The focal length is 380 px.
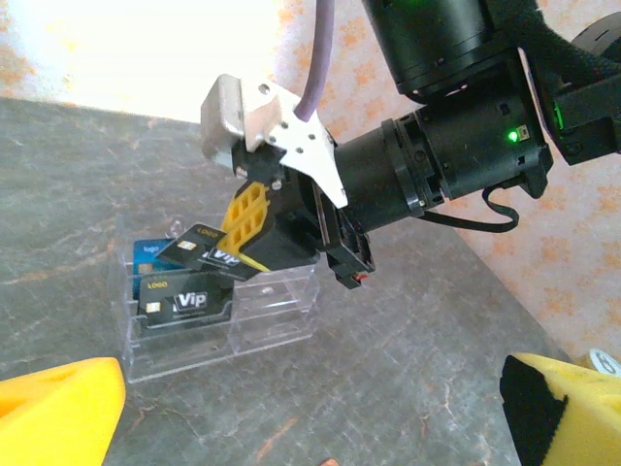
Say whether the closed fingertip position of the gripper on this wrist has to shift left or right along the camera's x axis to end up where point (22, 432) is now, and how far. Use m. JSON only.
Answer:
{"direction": "left", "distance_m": 0.050}

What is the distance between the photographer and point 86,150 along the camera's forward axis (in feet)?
1.631

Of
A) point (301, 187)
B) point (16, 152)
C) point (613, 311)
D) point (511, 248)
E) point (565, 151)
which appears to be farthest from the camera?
point (511, 248)

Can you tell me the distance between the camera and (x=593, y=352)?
0.554 metres

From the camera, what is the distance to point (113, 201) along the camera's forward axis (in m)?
0.454

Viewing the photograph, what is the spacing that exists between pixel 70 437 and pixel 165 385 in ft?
0.913

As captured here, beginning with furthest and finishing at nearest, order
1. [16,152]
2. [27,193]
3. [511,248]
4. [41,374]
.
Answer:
[511,248]
[16,152]
[27,193]
[41,374]

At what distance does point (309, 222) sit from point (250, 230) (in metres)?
0.038

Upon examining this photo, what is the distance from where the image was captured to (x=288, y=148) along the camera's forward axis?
6.51 inches

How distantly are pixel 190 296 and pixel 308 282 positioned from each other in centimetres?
16.2

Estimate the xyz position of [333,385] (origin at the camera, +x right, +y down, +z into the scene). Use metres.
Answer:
(0.029, 0.160, 0.401)

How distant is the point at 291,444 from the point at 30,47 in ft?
1.879

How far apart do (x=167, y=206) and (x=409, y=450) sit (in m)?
0.395

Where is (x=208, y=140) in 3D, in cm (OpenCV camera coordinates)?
(-4.5, -4.3, 17.4)

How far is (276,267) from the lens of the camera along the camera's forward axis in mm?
262

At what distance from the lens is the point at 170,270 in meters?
0.323

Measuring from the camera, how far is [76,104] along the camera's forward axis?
560 millimetres

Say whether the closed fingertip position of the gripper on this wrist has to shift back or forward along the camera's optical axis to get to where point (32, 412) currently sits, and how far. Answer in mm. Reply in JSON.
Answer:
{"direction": "back", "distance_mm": 26}

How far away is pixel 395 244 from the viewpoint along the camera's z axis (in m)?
0.657

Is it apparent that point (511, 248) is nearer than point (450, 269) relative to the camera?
No

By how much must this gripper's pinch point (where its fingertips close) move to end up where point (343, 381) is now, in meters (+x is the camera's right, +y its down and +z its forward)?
(0.040, 0.124, 0.318)

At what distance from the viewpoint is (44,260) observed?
36.4 centimetres

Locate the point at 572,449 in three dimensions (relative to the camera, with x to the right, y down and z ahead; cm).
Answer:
(4.9, 3.9, 6.9)

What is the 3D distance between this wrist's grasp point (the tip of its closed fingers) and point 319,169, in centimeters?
11.3

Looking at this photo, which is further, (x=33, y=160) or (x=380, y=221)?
(x=33, y=160)

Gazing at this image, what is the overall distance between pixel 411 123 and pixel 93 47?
0.510m

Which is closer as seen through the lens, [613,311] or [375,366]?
[375,366]
